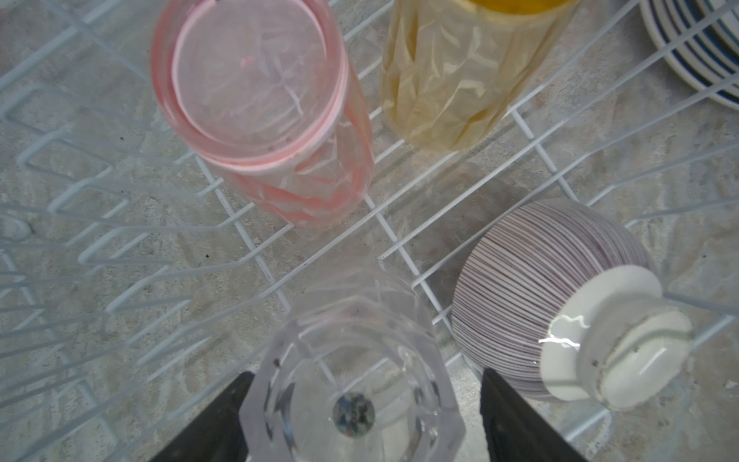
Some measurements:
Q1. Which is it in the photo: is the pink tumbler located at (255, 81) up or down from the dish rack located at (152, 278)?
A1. up

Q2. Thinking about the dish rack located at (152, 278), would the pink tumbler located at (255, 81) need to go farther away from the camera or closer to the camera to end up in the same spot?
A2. farther

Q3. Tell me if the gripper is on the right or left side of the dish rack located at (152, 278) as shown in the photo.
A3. right

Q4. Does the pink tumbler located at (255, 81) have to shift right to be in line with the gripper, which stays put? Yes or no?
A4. yes

